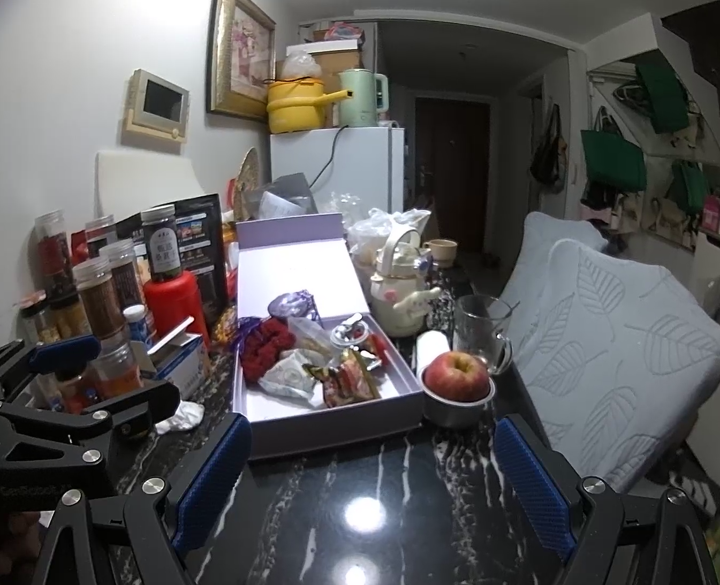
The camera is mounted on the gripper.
Need depth of the point at (356, 472) from the camera. A rough figure will do. Answer: 320 mm
Depth estimate for the point at (508, 77), please. A rough figure will do. Answer: 2417 mm
Does the camera see the point at (399, 62) at a greater distance than the point at (456, 468)? Write 1 for yes and 0 for no. Answer: 1
